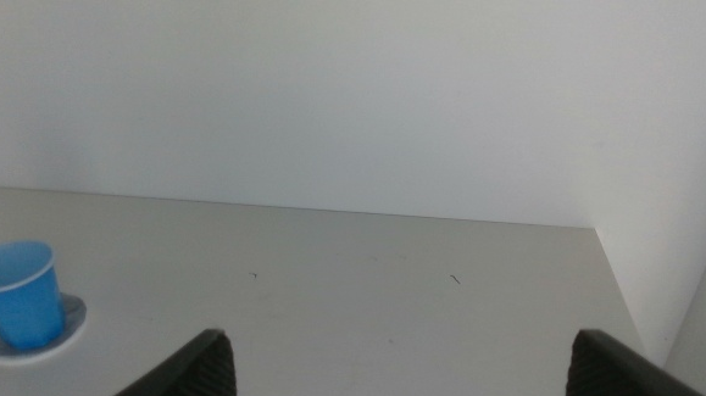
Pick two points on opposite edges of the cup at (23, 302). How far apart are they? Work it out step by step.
Real span ≈ 9.2 cm
Endpoints: (15, 241), (30, 350)
Span in pixels = √((30 − 15)² + (350 − 241)²) = 110 px
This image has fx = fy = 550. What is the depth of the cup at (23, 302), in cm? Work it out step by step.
Distance = focal length × real span ÷ span in pixels = 550 × 9.2 ÷ 110 = 46.0 cm
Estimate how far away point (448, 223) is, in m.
0.665
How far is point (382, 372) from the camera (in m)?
0.463
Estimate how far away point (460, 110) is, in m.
0.614
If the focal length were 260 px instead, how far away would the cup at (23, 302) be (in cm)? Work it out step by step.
Distance = focal length × real span ÷ span in pixels = 260 × 9.2 ÷ 110 = 21.7 cm
